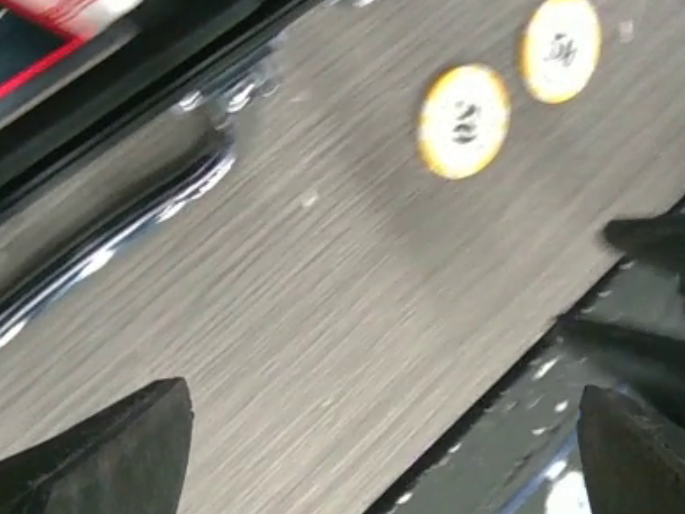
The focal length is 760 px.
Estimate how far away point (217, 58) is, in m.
0.182
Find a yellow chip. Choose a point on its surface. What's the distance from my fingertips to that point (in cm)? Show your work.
Where the fingertips would meet: pixel (378, 393), depth ≈ 14.9 cm
Yellow chip: pixel (464, 113), depth ≈ 27.3 cm
Ahead = object depth - fingertip depth = 27.3 - 14.9 = 12.4 cm
Right of the fingertips ≈ 2.8 cm
Down from the fingertips ≈ -8.5 cm
Straight-line distance = sqrt(ahead^2 + right^2 + down^2) = sqrt(12.4^2 + 2.8^2 + (-8.5)^2) = 15.3 cm
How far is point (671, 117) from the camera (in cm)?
34.9
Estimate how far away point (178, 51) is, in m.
0.168
